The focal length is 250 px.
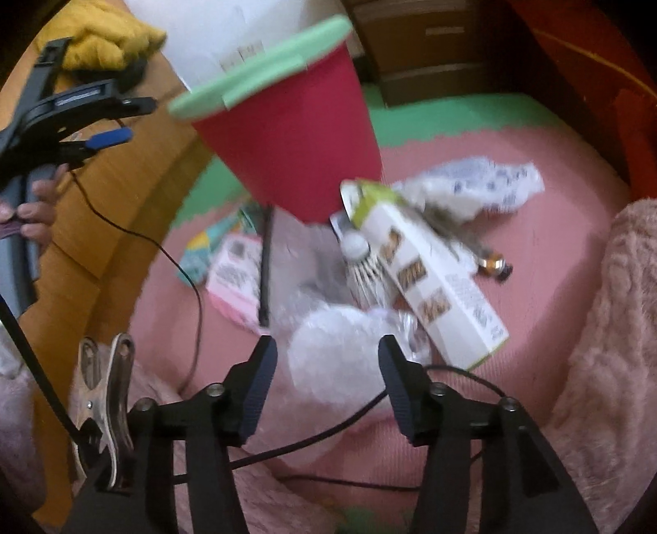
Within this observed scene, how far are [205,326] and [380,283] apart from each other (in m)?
0.284

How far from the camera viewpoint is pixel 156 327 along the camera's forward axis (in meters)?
0.421

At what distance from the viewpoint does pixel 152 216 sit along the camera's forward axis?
0.596m

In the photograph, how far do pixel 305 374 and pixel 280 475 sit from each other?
137mm

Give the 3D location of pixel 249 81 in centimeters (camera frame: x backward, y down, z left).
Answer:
(-15.7, -16.3, 6.7)

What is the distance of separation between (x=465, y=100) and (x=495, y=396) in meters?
0.633

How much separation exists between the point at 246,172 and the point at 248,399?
0.267 meters

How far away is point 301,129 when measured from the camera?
222mm

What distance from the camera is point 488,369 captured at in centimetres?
18.9

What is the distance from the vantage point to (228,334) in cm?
33.3

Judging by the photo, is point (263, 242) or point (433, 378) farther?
point (263, 242)

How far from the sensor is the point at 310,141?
0.237 m

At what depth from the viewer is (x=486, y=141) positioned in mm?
343

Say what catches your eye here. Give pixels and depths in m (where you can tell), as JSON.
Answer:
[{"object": "crumpled clear plastic bag", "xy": [340, 353]}, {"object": "pink fluffy blanket", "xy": [607, 328]}, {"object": "white carton", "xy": [435, 275], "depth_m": 0.186}, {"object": "black cable", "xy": [184, 270]}, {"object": "printed white bag", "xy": [480, 185], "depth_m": 0.173}, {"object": "shuttlecock", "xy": [361, 263], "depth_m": 0.233}]

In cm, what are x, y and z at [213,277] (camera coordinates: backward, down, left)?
(-33.2, 0.2, 16.4)

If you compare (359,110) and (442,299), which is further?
(359,110)

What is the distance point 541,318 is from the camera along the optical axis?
18.5 centimetres

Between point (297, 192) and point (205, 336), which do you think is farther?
point (205, 336)
